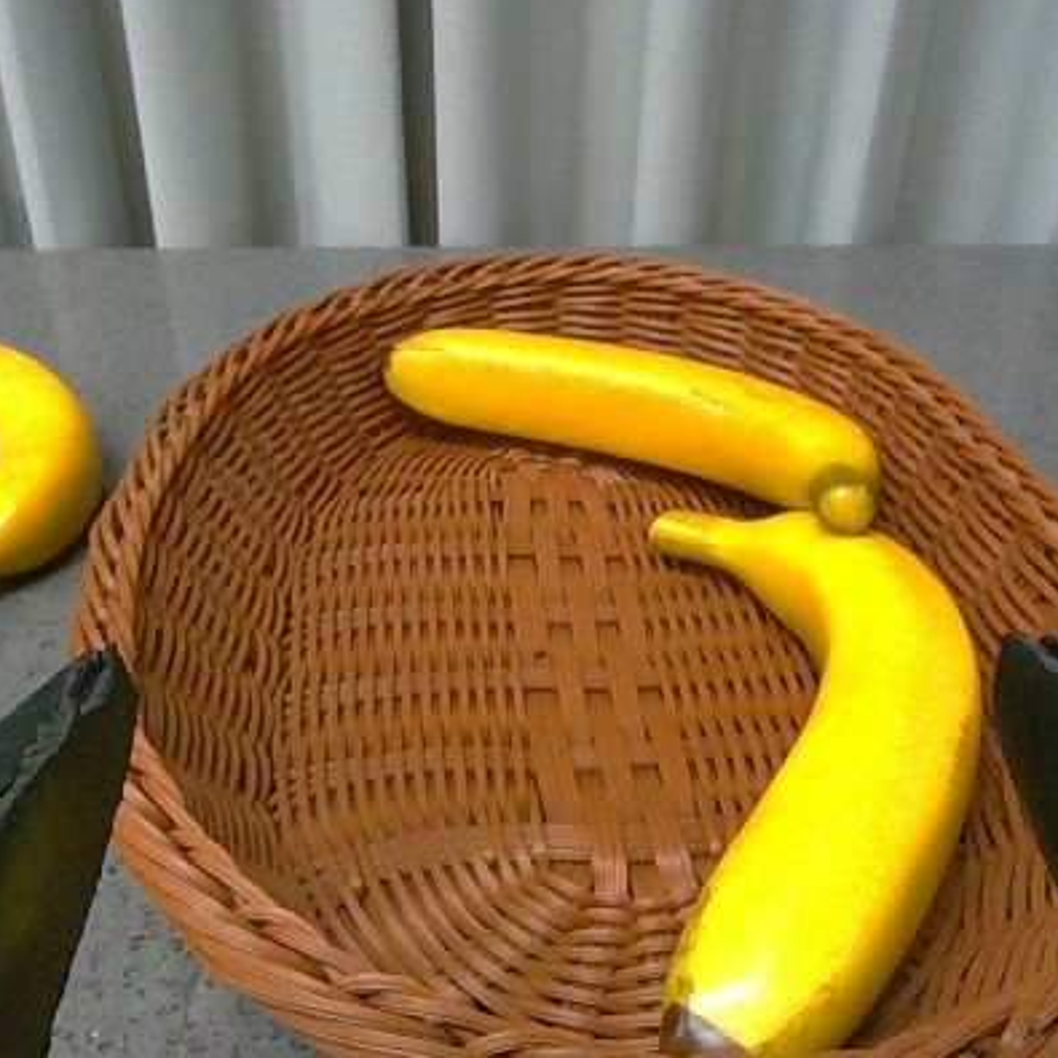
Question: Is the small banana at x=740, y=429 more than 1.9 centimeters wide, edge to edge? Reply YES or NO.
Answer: YES

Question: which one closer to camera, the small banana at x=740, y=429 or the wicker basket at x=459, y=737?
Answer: wicker basket

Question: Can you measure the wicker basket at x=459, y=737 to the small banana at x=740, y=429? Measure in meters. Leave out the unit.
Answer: 0.140

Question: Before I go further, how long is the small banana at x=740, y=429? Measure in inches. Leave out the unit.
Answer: 6.9

